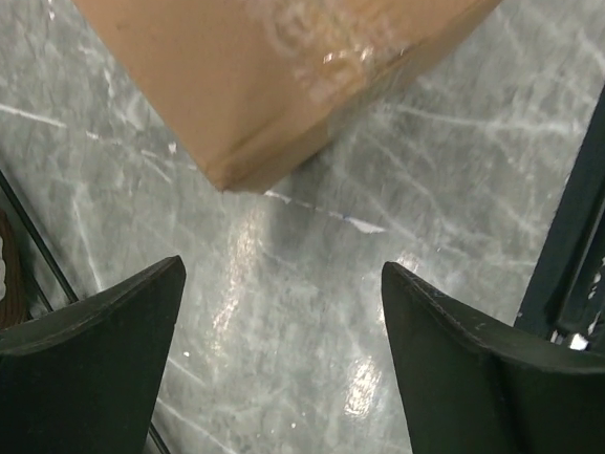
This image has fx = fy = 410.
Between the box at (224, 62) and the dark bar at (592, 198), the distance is 24.9 centimeters.
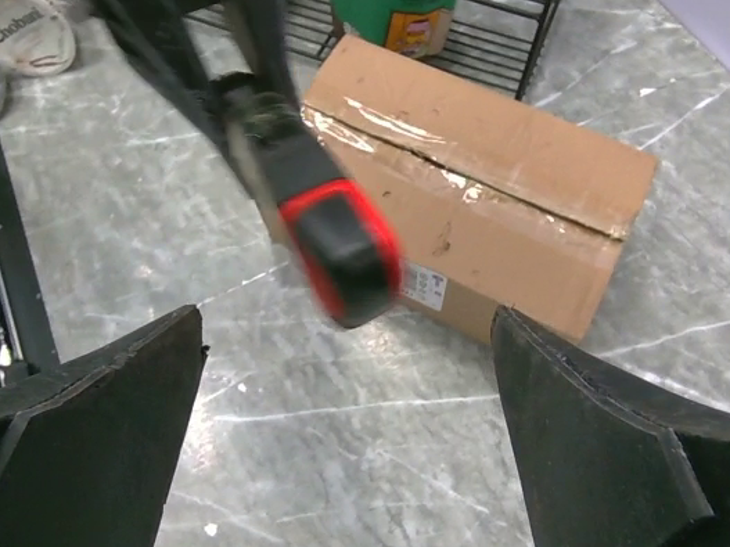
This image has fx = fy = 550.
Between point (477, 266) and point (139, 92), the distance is 41.7 centimeters.
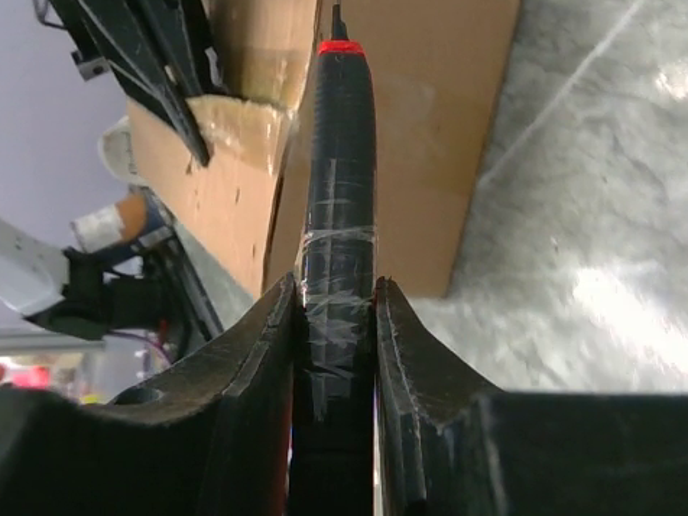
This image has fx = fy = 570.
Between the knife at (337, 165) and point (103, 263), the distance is 62.5 centimeters.
